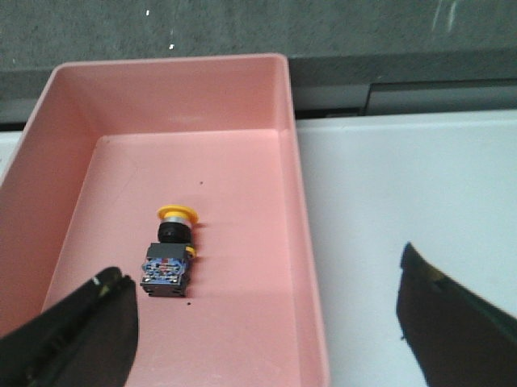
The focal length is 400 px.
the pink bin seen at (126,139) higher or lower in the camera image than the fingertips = Higher.
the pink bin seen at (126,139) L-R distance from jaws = Left: 160 mm.
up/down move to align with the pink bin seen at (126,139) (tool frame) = Down: 45 mm.
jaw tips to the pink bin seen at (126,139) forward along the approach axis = 364 mm.
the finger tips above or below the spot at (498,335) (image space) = Above.
